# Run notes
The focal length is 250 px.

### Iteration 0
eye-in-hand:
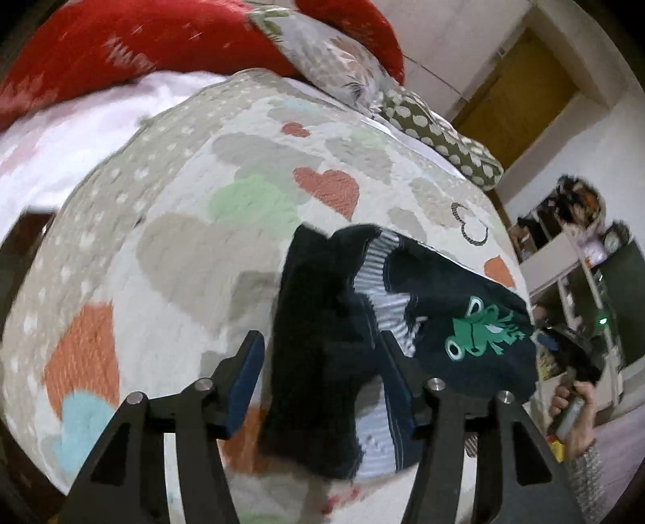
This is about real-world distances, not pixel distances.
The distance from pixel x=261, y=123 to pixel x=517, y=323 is 20 inches.

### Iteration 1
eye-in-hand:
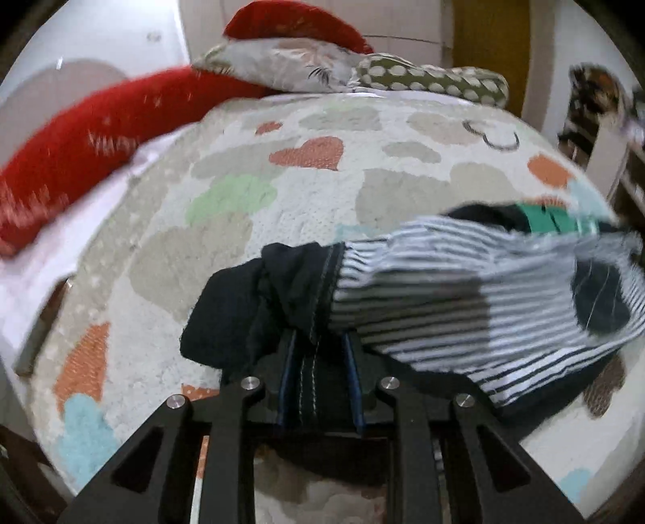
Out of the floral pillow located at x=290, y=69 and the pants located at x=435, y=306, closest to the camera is the pants.
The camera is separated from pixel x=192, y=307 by 6 inches.
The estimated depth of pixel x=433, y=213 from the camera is 7 inches.

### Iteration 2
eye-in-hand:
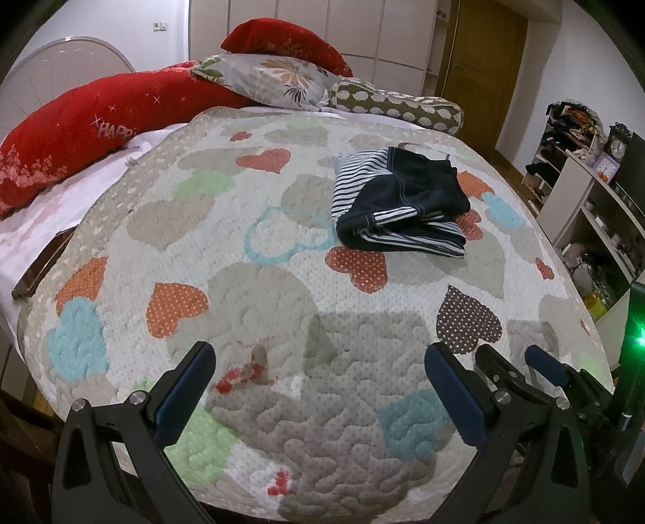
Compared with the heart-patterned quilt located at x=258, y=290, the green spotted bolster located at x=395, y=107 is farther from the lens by 15 inches.
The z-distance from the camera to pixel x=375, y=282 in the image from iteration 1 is 4 inches.
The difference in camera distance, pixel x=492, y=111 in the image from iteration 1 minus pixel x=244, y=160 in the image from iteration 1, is 4 inches.
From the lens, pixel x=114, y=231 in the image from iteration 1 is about 9 inches away.
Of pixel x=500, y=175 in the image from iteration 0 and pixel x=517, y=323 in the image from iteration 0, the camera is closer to pixel x=517, y=323 in the image from iteration 0.
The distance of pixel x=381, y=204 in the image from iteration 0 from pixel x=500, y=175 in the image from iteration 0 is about 22 inches.
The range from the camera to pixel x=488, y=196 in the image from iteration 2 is 14 inches.
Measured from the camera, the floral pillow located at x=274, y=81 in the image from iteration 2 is 22 inches away.
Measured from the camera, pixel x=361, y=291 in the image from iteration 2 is 8 inches away.
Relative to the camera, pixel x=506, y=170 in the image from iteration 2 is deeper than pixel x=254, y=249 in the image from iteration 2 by 71 inches.
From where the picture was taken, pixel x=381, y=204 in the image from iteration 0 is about 13 inches away.
